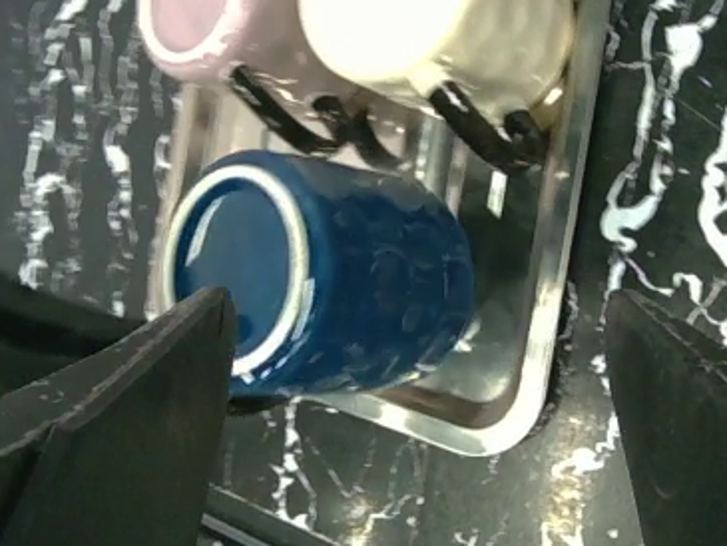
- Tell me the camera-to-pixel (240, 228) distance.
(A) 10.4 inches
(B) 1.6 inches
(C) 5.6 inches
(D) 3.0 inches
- A
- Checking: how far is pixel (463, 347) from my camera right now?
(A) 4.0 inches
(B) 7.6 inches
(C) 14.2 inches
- C
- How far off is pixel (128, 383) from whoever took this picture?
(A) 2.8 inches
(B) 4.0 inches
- B
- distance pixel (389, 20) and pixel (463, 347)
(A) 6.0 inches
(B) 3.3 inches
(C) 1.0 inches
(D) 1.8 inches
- A
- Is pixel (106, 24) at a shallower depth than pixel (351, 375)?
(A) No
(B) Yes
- A
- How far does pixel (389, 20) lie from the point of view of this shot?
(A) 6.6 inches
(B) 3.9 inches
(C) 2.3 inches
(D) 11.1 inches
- D
